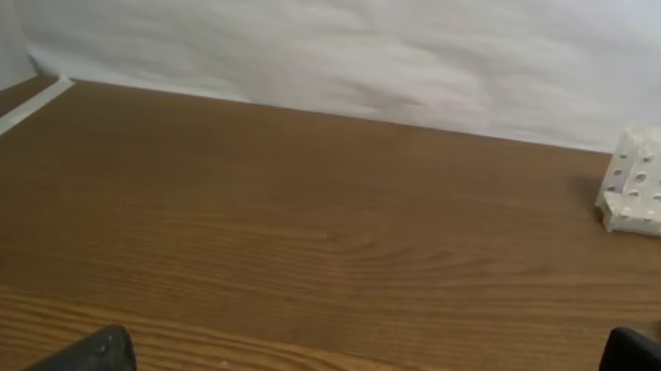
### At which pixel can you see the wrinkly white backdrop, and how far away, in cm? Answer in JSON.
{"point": [389, 15], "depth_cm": 55}

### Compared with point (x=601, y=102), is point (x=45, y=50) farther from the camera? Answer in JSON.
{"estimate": true}

